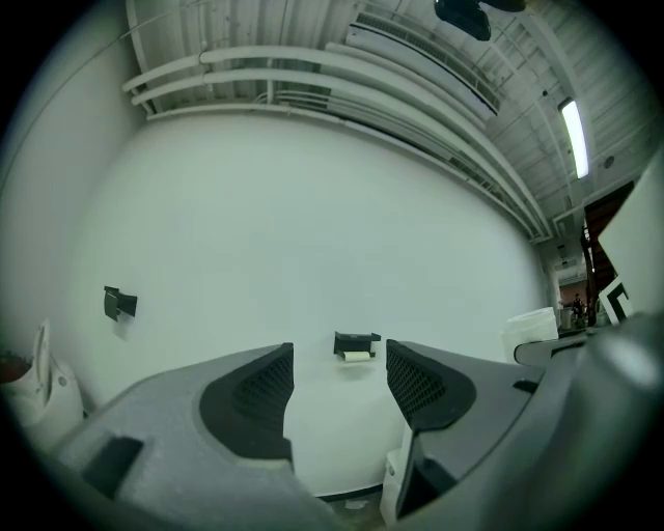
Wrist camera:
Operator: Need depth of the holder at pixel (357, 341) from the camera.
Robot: 64.2 cm
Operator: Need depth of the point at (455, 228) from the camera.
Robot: 107.7 cm
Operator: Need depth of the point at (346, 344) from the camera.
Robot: 62.8 cm
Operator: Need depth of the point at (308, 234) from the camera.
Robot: 74.9 cm
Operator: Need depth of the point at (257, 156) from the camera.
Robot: 79.4 cm
